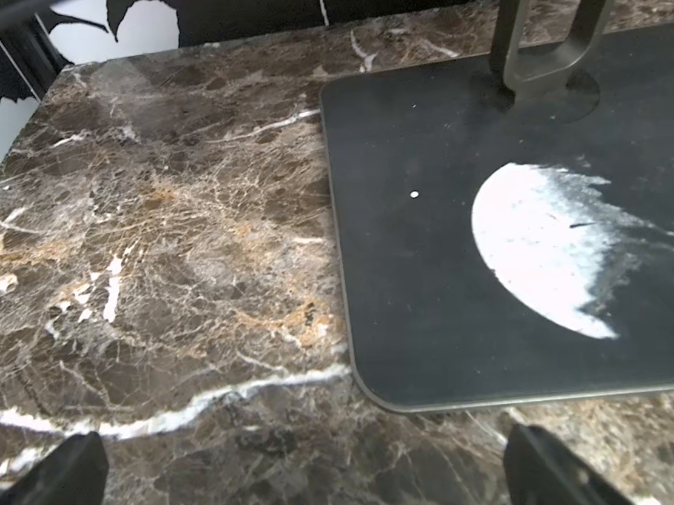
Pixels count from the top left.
The base plate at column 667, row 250 is located eighteen centimetres from the end effector's fingertips.
